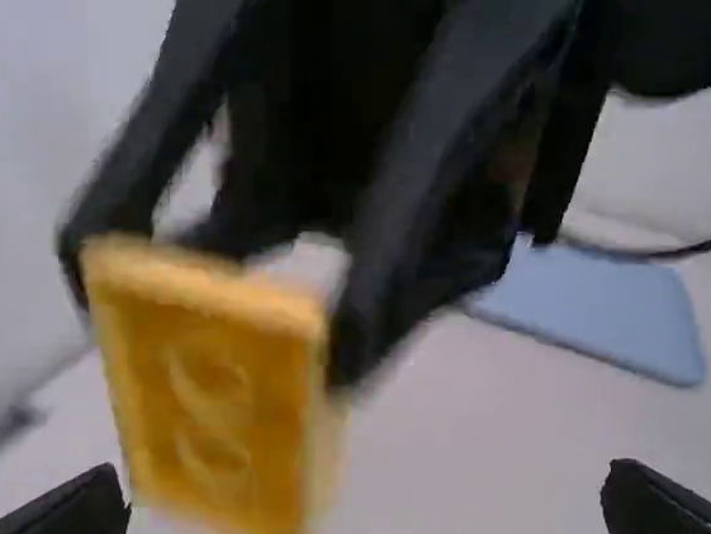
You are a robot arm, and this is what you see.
Sideways adjustment for the yellow tray block at column 216, row 349? Give it in mm.
From here, 18 millimetres left.
The yellow tray block at column 216, row 349 relative to the end effector axis, up/down, as seen from the wrist camera? Give it in mm.
It's 43 millimetres up.
How far off is the yellow tray block at column 216, row 349 from whoever took this picture? Give it in mm.
The camera is 58 millimetres from the yellow tray block at column 216, row 349.
